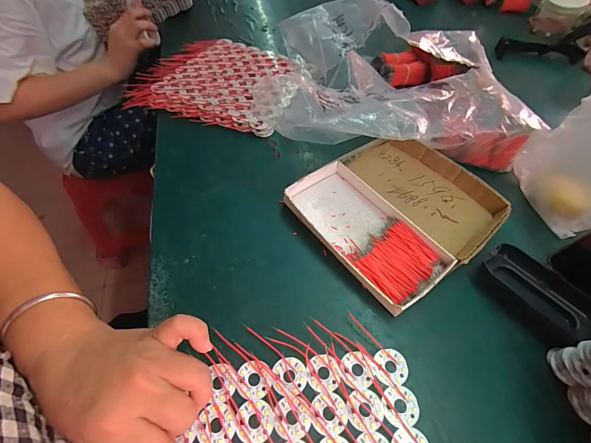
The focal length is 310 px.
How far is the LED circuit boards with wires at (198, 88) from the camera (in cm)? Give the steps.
Edge pixels: (125, 94), (273, 130)
Actual size ≈ 26.5 cm
Apparent size = √((273 − 125)² + (130 − 94)²) = 152 px
Distance = focal length × actual size / apparent size = 310 × 26.5 / 152 = 54.0 cm
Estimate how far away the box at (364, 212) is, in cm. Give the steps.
Edge pixels: (347, 153), (458, 266)
Actual size ≈ 19.3 cm
Apparent size = √((458 − 347)² + (266 − 153)²) = 158 px
Distance = focal length × actual size / apparent size = 310 × 19.3 / 158 = 37.9 cm
